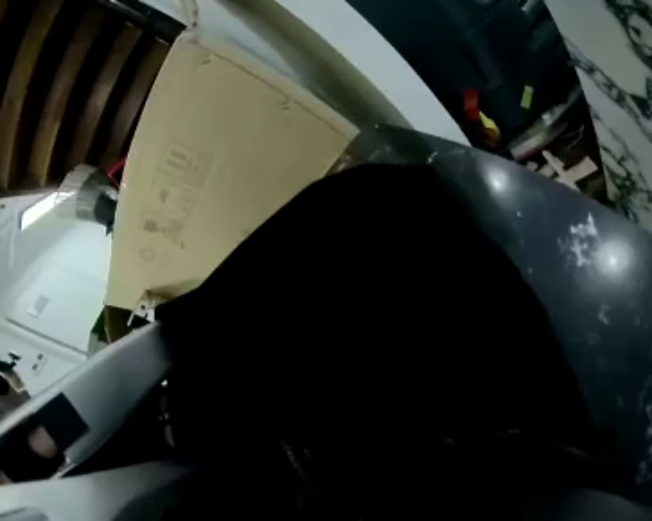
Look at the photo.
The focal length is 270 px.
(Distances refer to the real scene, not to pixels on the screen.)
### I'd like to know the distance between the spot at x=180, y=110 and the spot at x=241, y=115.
Approximately 83 millimeters.

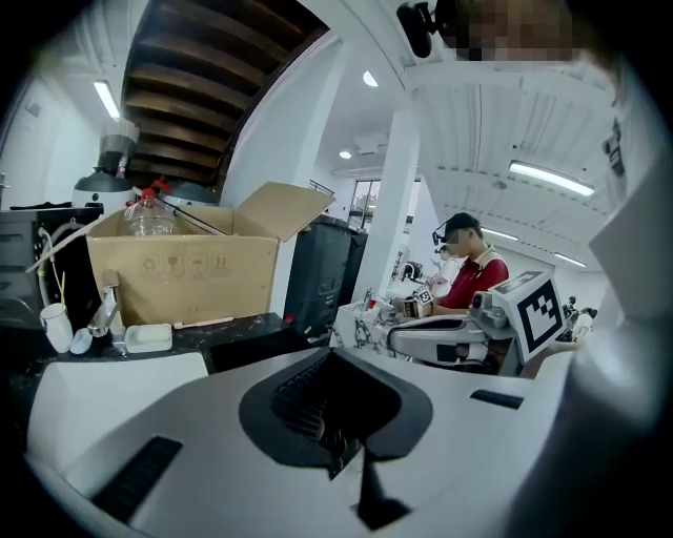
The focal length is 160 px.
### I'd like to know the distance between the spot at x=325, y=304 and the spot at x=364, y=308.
Approximately 327 millimeters.

